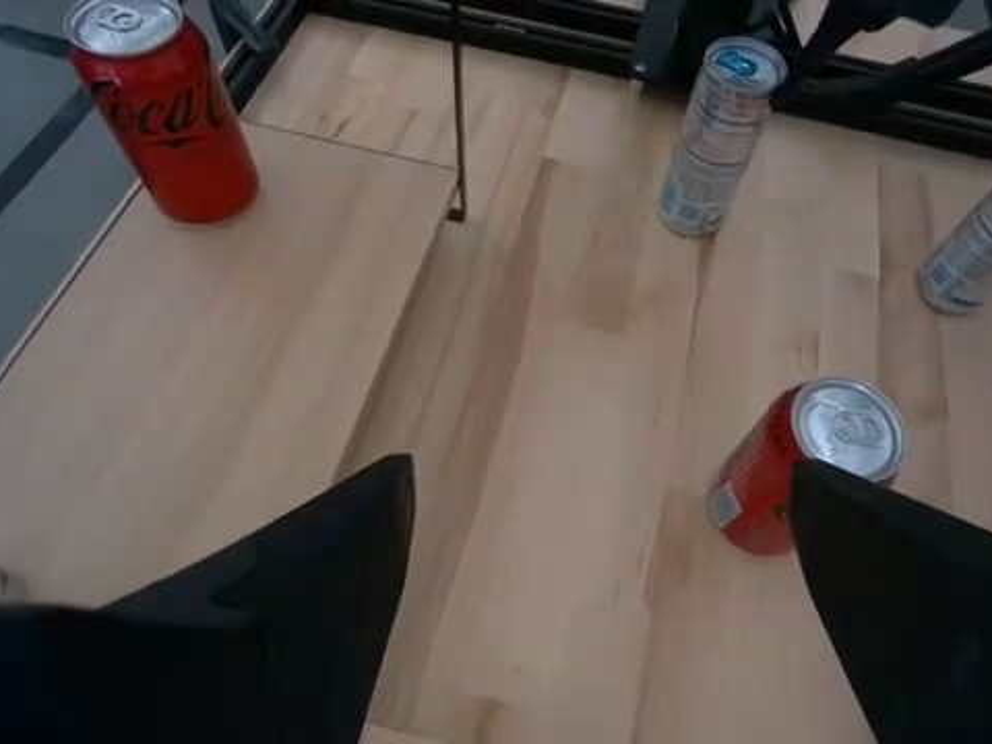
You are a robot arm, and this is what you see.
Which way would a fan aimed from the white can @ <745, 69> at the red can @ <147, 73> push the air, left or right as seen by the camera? left
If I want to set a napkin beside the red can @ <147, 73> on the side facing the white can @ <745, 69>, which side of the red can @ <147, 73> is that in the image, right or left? right
